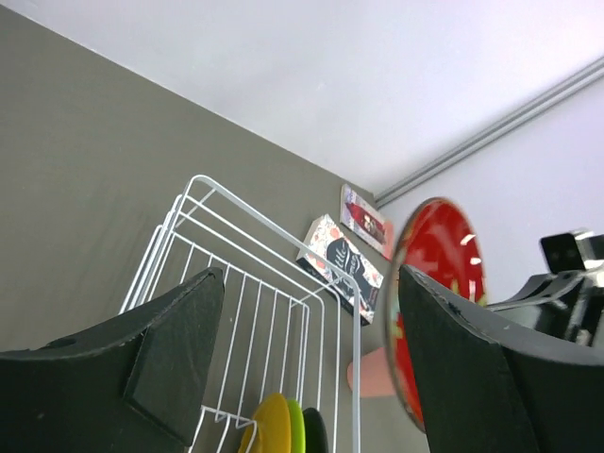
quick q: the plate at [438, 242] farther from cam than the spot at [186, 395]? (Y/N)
Y
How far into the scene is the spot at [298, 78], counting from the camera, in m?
0.671
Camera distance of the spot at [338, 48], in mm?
630
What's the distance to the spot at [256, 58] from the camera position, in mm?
620
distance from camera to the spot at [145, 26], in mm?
544
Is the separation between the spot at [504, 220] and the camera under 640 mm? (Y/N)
N
